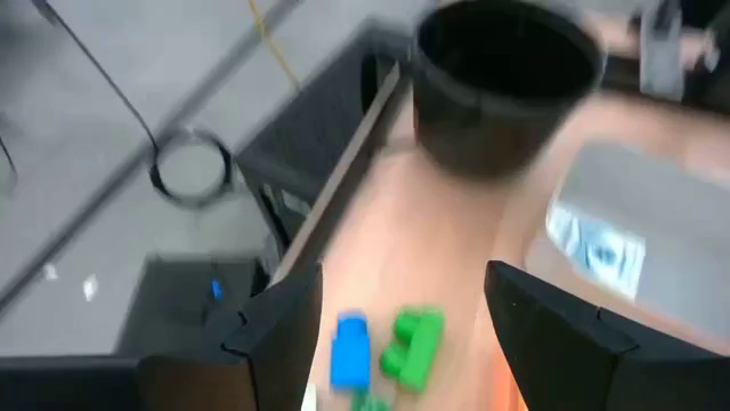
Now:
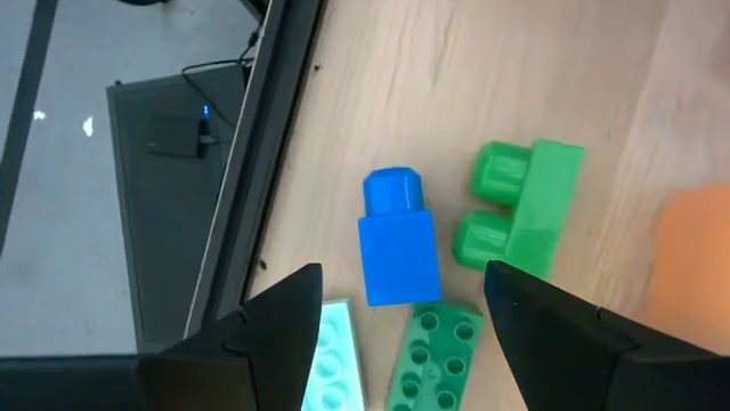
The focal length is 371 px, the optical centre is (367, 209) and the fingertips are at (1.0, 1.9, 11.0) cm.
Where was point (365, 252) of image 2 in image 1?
[333, 356]
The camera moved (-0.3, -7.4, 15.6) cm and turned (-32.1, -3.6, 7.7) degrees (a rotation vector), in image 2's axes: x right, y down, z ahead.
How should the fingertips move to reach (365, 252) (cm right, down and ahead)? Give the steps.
Same point in image 1: (333, 356)
Lens distortion: small
Corrected for the turn = (333, 356) rotated by (32.1, 3.6, -7.7) degrees = (363, 142)
Shift in y = 142 - 252 = -110 px
Pixels from centre = 142 - 209 = -67 px
Depth = (focal length * move down - pixels from centre * move ahead) / shift = (371 * (-7.4) - (-67) * 15.6) / (-110) = (-2745.4 - (-1045.2)) / (-110) = -1700.2 / (-110) = 15.5 cm
Right of the camera = (x - centre x) * depth / focal length = (365 - 367) * 15.5 / 371 = -0.1 cm
Down from the camera = (y - centre y) * depth / focal length = (252 - 209) * 15.5 / 371 = 1.8 cm
From the fingertips = (right, down, depth) - fingertips = (-0.1, 1.8, 15.5) - (1.0, 1.9, 11.0) = (-1.1, -0.1, 4.5) cm
Between the fingers? no
